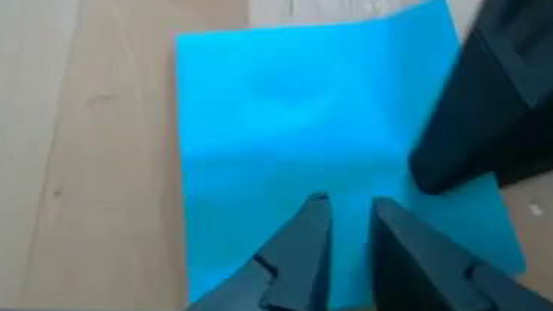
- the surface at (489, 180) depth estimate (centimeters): 10.5
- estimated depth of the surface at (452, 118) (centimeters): 10.3
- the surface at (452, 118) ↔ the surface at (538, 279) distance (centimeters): 3.8
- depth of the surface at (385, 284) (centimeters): 8.8
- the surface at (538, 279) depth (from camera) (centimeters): 9.7
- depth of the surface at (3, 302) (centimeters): 8.4
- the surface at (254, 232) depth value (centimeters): 9.2
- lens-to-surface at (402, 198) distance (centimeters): 10.1
